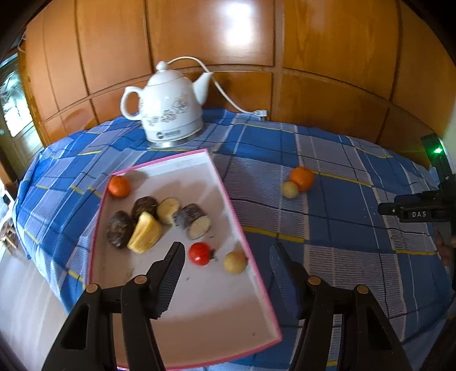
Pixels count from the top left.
If two balls were rolled at equal speed straight from the camera, one to the red tomato located at [200, 251] and one to the white kettle, which object would be hit first, the red tomato located at [200, 251] or the white kettle?
the red tomato
To move the white kettle onto the spot of the small yellow fruit located at [290, 191] by the shortest path, which way does it go in the image, right or left?
right
Viewing this image upside down (turned, not mirrored), which side of the red tomato located at [200, 251] is the small yellow fruit located at [290, 191] on, right or left?
left
Which way in the image would the white kettle need to slide to cover the orange located at [301, 175], left or right?
right
In a horizontally flipped copy of this photo, is the red tomato located at [200, 251] to the right or left of the orange located at [301, 175]?
right
